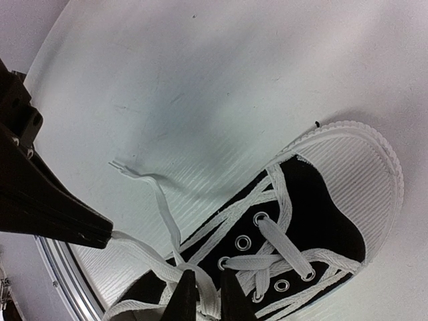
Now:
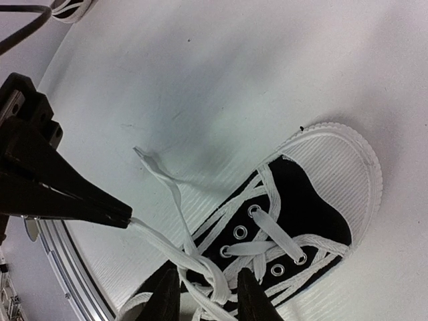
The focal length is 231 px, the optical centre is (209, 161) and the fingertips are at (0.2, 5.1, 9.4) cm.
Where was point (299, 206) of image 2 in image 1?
[312, 216]
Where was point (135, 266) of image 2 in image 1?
[124, 260]
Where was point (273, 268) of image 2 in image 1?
[276, 283]
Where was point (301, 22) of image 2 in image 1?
[316, 4]
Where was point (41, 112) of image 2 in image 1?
[13, 97]
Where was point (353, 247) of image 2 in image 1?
[365, 264]
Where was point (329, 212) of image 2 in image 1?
[345, 225]
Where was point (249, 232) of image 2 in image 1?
[254, 243]
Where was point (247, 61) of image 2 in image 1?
[259, 43]
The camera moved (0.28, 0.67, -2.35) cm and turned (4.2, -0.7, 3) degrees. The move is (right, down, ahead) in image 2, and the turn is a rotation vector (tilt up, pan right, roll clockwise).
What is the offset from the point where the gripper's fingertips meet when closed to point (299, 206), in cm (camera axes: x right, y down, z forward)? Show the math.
In image 1: (312, 216)
Lens distortion: too large to triangulate
Estimated depth: about 13.3 cm
Right of the camera: about 5.6 cm
Down from the camera: about 2.8 cm
Offset = (right, down, depth) - fingertips = (5.6, 2.8, 13.3) - (0.2, 5.1, 9.4) = (5.4, -2.3, 3.9) cm
Between the fingers? no
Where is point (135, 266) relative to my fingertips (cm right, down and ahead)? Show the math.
In image 1: (124, 260)
Lens distortion: large, but it mostly cancels out here
Corrected for the turn = (124, 260) rotated by (-4.2, 0.7, -3) degrees = (130, 285)
Disparity in y = 285 - 266 = 19 px
Pixels from centre = 285 - 161 = 124 px
Depth = (focal length * move down - pixels from centre * move ahead) / disparity = (231 * 0.67 - 124 * (-2.35)) / 19 = (154.77 - (-291.4)) / 19 = 446.17 / 19 = 23.5 cm
Right of the camera: about -8.4 cm
Down from the camera: about 12.0 cm
Offset = (right, down, depth) - fingertips = (-8.4, 12.0, 23.5) - (0.2, 5.1, 9.4) = (-8.6, 6.9, 14.1) cm
Between the fingers? no
